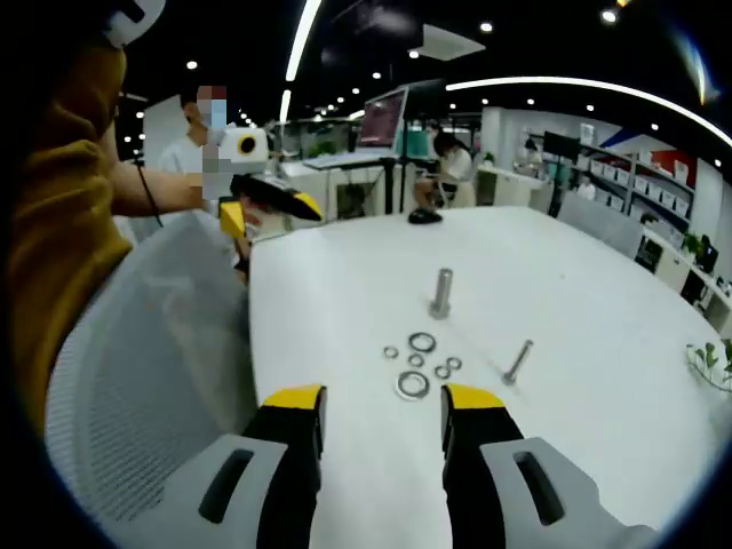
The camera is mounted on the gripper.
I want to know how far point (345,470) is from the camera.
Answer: 6.1 inches.
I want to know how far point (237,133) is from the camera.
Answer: 7.6 inches.
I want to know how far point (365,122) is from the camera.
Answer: 34.9 inches.
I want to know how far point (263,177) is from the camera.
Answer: 10.1 inches.
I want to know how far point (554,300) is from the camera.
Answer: 13.7 inches.
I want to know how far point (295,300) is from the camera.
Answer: 14.0 inches.
